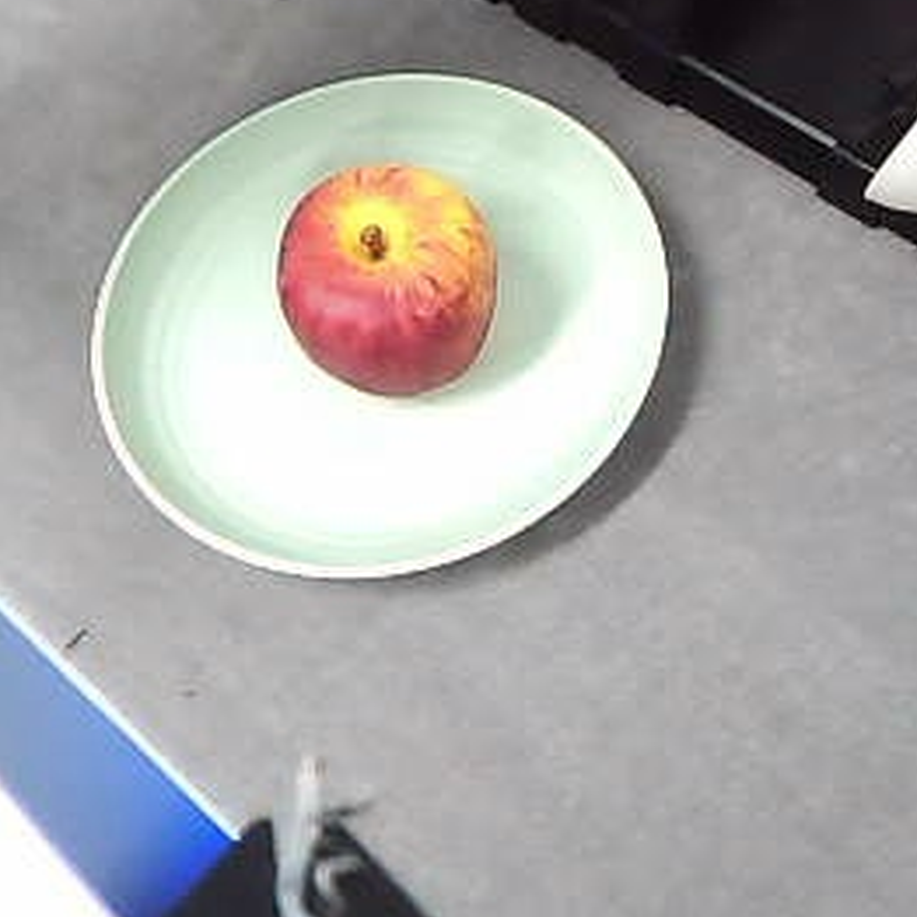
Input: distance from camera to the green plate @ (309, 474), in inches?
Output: 21.4 in.
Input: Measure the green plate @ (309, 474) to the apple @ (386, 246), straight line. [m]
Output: 0.085 m.
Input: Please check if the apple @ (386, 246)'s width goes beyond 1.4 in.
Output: Yes.
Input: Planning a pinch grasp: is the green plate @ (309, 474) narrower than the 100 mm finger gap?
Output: No.
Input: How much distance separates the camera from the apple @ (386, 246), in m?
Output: 0.502 m.
